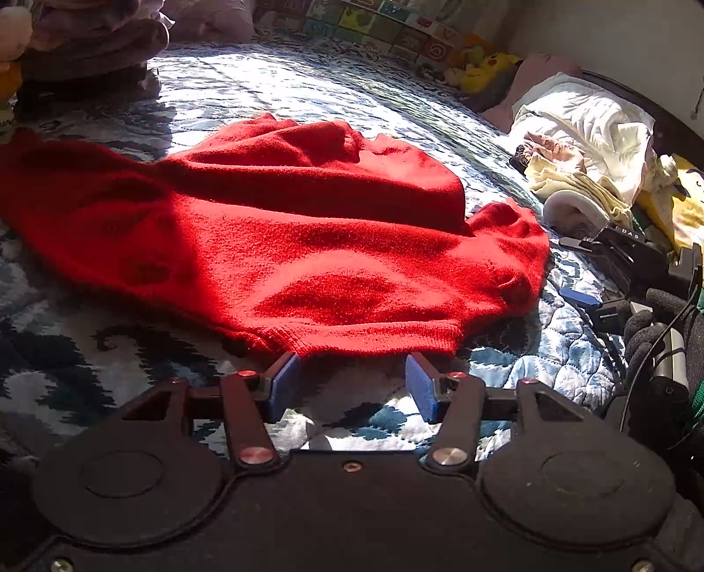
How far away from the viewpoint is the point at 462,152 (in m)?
0.62

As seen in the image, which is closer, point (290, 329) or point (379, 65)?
point (290, 329)

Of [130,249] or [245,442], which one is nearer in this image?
[245,442]

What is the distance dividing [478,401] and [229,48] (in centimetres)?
123.1

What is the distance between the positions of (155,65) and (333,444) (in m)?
0.86

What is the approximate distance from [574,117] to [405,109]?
0.59 m

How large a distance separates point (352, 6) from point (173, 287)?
181.8cm

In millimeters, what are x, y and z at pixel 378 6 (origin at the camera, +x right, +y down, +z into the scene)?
(129, -1468, 1269)

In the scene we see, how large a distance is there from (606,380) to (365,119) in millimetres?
561

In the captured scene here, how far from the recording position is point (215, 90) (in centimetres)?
45.9

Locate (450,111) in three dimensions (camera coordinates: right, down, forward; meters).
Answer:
(0.367, -0.658, 1.088)

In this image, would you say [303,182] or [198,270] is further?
[303,182]

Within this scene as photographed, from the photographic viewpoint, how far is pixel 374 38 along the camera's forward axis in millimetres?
1443

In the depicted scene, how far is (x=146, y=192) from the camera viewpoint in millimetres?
203

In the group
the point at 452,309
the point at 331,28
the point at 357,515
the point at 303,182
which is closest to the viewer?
the point at 357,515

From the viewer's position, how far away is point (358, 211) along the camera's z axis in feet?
0.90

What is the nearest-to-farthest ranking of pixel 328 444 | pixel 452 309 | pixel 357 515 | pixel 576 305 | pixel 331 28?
pixel 357 515
pixel 328 444
pixel 452 309
pixel 576 305
pixel 331 28

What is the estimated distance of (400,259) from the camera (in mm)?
248

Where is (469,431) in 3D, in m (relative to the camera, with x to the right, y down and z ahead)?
(0.027, 0.035, 0.069)

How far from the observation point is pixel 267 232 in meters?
0.21

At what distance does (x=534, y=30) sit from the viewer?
4.123 feet

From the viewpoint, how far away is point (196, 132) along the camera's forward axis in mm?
320

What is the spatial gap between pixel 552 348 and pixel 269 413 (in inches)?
10.75
